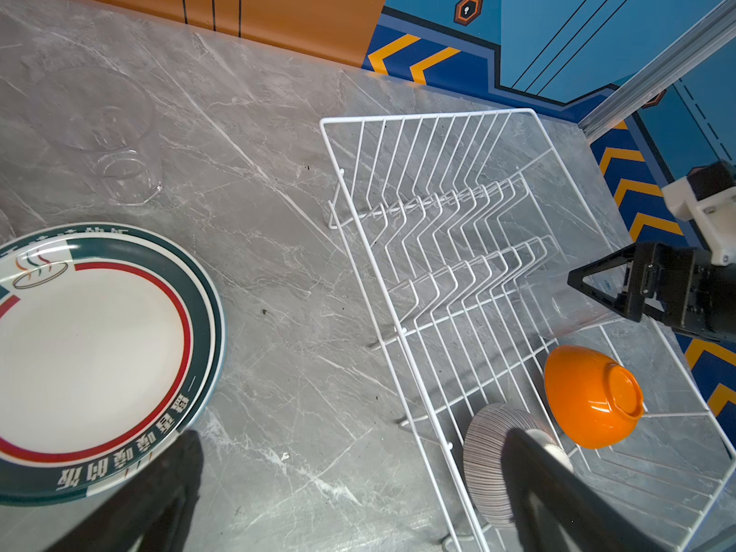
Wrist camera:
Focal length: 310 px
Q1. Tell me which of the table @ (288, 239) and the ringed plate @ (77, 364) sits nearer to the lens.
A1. the ringed plate

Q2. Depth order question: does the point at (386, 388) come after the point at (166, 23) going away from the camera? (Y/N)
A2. N

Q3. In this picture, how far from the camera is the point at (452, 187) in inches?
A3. roughly 19.7 inches

